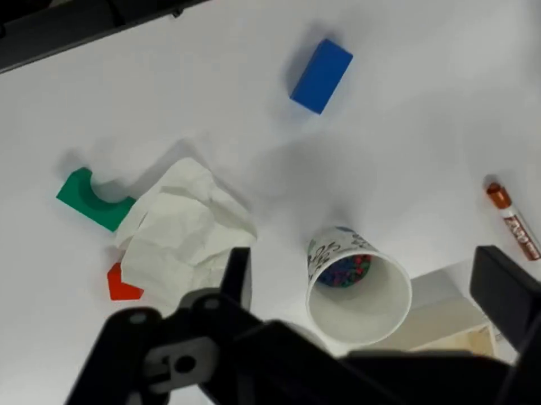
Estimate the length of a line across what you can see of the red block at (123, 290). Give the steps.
Physical span ≈ 3.7 cm
Edges: (108, 272), (132, 300)
Apparent span = √((132 - 108)² + (300 - 272)²) = 37 px
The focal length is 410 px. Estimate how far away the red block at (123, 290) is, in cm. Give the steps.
Distance from the camera = focal length × physical span / apparent span = 410 × 3.7 / 37 = 41.0 cm
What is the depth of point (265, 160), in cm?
41.8
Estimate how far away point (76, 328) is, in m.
0.454
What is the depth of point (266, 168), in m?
0.421
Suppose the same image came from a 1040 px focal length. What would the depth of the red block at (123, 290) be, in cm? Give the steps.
Distance from the camera = focal length × physical span / apparent span = 1040 × 3.7 / 37 = 104.0 cm
